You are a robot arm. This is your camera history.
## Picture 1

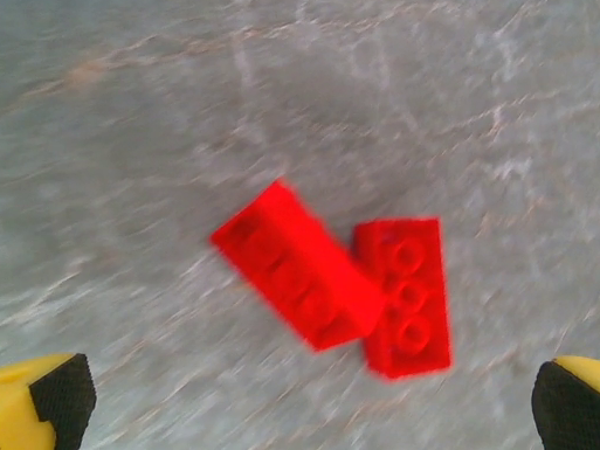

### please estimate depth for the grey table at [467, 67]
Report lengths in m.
approximately 0.235 metres

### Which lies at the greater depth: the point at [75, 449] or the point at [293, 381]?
the point at [293, 381]

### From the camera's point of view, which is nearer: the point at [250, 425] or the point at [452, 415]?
the point at [250, 425]

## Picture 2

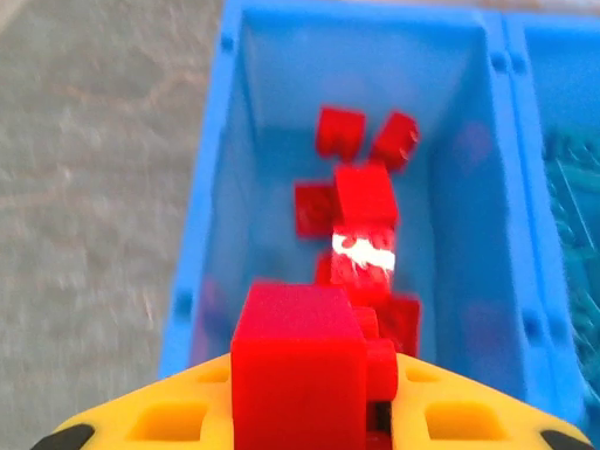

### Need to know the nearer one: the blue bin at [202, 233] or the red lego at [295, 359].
the red lego

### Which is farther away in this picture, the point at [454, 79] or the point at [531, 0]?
the point at [531, 0]

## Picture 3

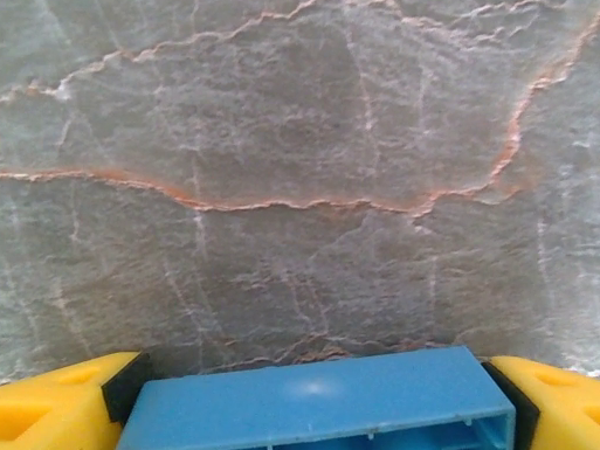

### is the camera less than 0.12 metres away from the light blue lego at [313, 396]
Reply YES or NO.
YES

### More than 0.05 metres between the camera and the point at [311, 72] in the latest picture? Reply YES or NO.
YES

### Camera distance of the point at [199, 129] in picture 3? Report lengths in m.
approximately 0.082 metres

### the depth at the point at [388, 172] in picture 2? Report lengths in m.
approximately 0.325 metres

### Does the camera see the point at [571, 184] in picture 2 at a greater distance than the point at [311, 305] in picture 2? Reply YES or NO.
YES

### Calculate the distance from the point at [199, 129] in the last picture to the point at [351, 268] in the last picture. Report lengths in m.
approximately 0.039 metres

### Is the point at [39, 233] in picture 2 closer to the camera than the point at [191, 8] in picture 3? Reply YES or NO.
NO

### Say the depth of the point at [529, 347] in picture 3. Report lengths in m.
approximately 0.099 metres

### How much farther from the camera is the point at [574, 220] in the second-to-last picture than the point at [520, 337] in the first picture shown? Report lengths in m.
0.063 metres

